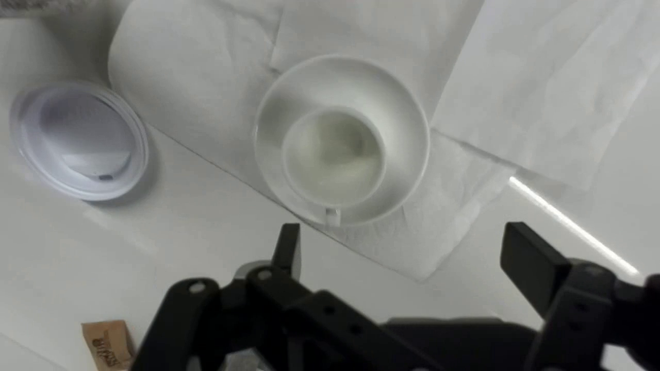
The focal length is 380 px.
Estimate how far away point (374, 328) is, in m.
0.085
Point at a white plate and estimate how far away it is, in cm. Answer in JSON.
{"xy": [333, 80], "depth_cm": 25.2}
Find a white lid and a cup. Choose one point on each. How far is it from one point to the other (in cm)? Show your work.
White lid: pixel (79, 134), depth: about 28.9 cm
Cup: pixel (333, 147), depth: about 27.2 cm
Offset in the image plane: about 19.4 cm
Depth offset = 28.9 - 27.2 = 1.7 cm
Straight-line distance = sqrt(offset in the image plane^2 + depth offset^2) = sqrt(19.4^2 + 1.7^2) = 19.5 cm
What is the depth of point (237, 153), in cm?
28.7
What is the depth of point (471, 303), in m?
0.312
